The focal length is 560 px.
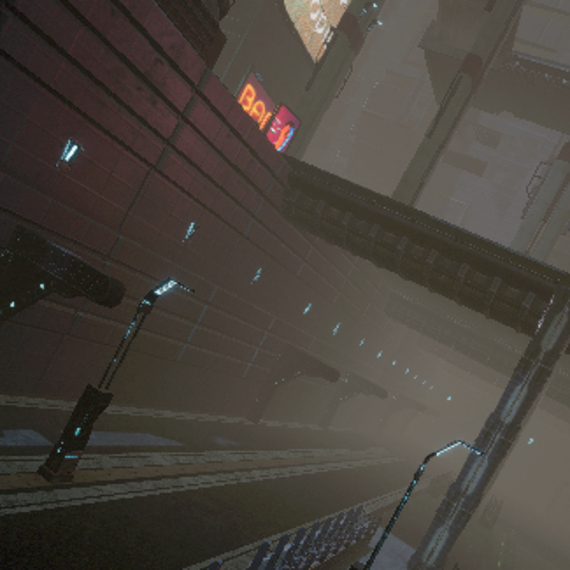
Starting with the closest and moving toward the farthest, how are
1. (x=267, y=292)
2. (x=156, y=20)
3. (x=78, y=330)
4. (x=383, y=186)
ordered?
(x=156, y=20) → (x=78, y=330) → (x=267, y=292) → (x=383, y=186)

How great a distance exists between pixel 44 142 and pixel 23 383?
7400 millimetres

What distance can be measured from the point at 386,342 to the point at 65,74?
121 ft

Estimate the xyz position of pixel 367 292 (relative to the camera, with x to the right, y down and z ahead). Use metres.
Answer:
(5.80, 0.67, 38.79)

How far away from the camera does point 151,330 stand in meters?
21.9

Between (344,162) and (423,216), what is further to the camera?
(344,162)

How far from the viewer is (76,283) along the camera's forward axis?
14580mm

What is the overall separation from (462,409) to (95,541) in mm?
70145

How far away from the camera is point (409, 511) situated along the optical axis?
1139 inches

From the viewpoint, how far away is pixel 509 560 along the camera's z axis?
30913 millimetres

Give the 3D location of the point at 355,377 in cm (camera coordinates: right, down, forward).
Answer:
(540, 722, 4182)

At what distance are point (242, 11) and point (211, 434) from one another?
81.8 feet

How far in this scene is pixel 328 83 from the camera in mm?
32923

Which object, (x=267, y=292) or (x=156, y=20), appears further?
(x=267, y=292)

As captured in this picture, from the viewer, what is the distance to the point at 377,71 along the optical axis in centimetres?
6860

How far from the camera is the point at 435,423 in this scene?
75403 mm

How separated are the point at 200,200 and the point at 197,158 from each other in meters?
1.59

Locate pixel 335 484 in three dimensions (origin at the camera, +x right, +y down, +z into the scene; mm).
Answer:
(2541, 10000, 26660)

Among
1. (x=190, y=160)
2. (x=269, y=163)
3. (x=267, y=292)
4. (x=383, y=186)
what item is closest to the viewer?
(x=190, y=160)

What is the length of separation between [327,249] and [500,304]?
12.3m

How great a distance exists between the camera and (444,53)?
37587 mm

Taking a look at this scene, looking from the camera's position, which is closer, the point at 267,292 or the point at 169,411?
the point at 169,411

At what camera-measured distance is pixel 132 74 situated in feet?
56.1
